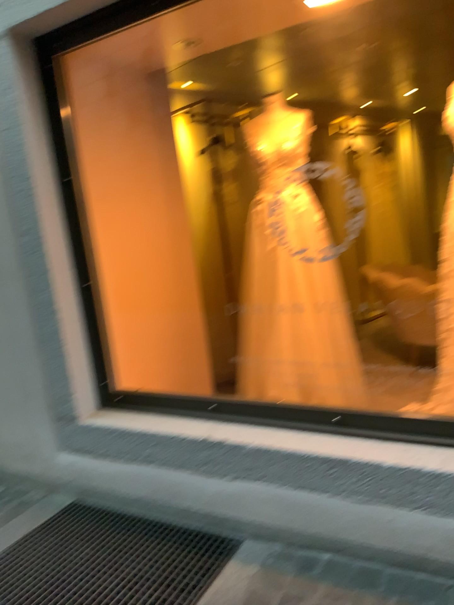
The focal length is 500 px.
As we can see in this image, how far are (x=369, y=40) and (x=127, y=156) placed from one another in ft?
5.61

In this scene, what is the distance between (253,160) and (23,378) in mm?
1601

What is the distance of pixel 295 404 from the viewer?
1931 millimetres

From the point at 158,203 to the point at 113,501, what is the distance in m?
1.54

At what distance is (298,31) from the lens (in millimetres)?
2957

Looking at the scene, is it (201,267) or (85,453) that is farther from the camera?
(201,267)

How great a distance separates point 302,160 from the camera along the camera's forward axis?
2.64 m

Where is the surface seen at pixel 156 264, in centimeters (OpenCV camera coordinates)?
(-38, -17, 277)

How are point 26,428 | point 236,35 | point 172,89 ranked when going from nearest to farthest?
point 236,35
point 26,428
point 172,89

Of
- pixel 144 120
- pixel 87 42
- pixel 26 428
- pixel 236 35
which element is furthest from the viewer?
pixel 144 120

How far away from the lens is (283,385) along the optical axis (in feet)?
6.41

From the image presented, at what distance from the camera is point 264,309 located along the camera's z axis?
8.85 ft

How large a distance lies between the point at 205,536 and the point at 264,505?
288 millimetres

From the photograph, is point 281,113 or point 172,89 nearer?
point 281,113

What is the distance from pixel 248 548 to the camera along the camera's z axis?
73.2 inches

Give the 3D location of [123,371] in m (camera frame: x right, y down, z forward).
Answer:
(-0.52, 0.38, 2.54)

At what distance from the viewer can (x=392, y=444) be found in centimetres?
163

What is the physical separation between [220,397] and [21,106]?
1520 millimetres

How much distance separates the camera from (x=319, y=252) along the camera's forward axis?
8.69 ft

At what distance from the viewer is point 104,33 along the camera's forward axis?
2.05 m

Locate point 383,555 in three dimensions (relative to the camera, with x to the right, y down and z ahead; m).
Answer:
(0.51, 0.85, 1.65)

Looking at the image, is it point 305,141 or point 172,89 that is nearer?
point 305,141

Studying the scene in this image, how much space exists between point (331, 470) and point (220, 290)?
213cm
